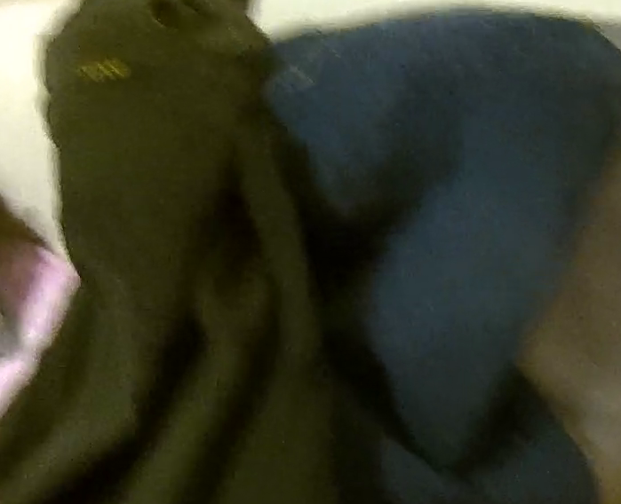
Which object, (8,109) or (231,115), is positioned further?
(8,109)

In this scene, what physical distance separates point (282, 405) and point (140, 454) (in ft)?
0.23

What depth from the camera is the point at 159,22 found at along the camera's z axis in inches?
14.82

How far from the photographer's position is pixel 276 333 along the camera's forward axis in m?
0.31

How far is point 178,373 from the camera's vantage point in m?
0.31

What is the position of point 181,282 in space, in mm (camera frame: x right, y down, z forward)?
(-63, 14, 322)

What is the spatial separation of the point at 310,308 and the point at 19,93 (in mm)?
537

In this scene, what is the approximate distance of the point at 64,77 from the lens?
36.8 centimetres

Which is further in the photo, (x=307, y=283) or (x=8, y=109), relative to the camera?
(x=8, y=109)

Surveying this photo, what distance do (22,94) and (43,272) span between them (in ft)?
0.67

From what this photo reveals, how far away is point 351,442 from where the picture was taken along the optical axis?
291 millimetres

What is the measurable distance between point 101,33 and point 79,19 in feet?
0.12

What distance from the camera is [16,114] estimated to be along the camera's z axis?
68.0 centimetres

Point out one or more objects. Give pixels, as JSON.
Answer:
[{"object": "navy garment", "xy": [468, 206]}]

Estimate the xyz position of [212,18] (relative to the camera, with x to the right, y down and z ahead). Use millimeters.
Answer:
(-61, -146, 392)

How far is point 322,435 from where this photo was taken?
28.6 cm

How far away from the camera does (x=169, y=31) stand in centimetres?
37.3
